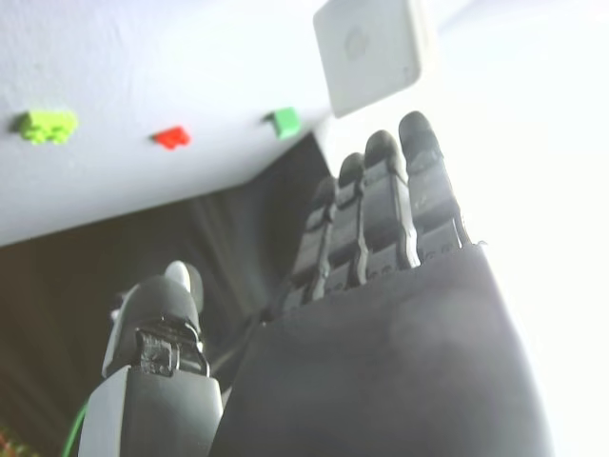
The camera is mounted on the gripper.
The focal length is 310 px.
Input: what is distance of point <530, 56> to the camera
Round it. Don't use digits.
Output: forty-eight centimetres
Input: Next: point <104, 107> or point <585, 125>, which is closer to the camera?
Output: point <104, 107>
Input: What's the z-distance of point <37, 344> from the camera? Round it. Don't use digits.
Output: sixty-four centimetres
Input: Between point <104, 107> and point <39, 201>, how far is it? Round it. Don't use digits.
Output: twenty-three centimetres
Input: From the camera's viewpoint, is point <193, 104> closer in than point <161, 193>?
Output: yes
